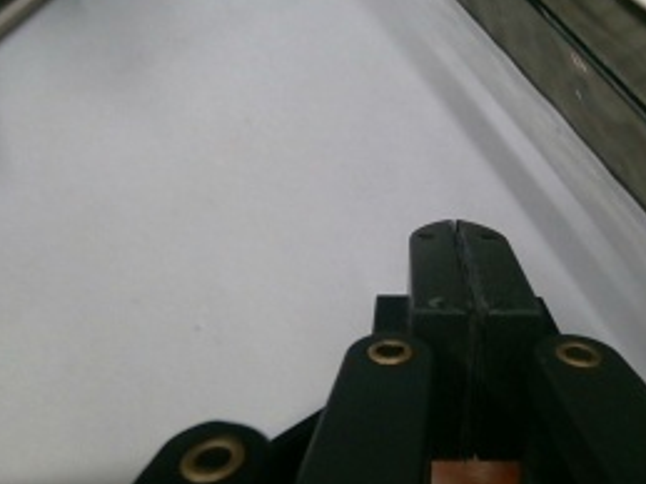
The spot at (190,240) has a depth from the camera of 0.175 metres.
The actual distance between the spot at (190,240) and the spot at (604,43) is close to 0.152 metres.
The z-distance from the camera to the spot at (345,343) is 0.150 metres.
